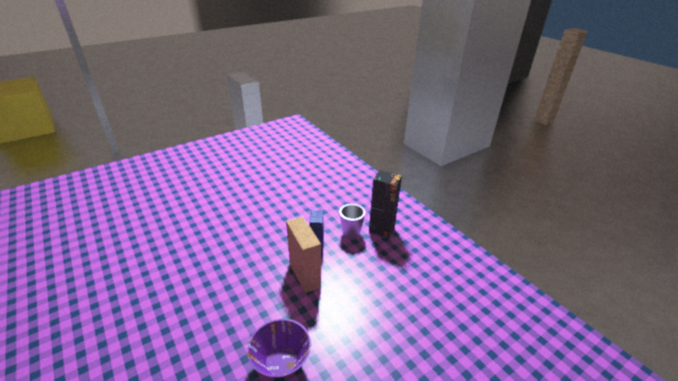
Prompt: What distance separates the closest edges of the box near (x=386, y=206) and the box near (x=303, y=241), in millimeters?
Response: 145 millimetres.

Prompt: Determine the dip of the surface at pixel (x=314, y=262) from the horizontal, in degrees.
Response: 90°.

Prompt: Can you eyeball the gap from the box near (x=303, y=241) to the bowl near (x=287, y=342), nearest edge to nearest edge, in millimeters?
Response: 84 millimetres.

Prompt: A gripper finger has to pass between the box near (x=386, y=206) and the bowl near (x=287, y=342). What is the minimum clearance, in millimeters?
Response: 274 millimetres.

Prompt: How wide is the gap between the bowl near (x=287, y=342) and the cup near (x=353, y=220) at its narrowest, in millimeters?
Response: 229 millimetres.

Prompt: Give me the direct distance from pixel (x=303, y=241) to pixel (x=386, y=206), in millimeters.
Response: 196 millimetres.

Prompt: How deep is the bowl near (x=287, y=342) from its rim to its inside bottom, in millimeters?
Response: 37 millimetres.

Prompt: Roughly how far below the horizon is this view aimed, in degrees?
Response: 36°.

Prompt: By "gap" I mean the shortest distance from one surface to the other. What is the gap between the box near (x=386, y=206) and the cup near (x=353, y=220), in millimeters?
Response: 11 millimetres.

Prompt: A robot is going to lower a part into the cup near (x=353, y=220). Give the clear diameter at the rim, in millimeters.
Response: 44 millimetres.

